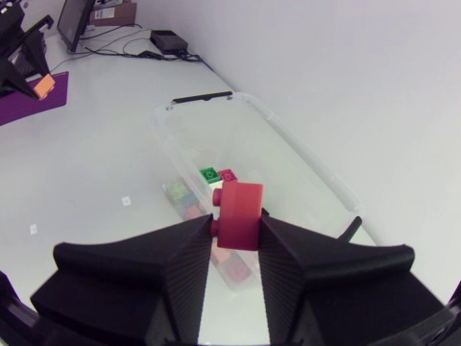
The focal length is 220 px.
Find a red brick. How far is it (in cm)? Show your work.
Location: (238, 213)
Edge pixels: (234, 248), (238, 183)
Size in pixels = sqrt((238 - 234)^2 + (248 - 183)^2) = 65 px
Real size: about 3.1 cm
Distance = focal length * real size / size in pixels = 220 * 3.1 / 65 = 10.5 cm
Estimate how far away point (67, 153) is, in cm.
37.3
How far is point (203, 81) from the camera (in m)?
0.748
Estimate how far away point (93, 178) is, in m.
0.361
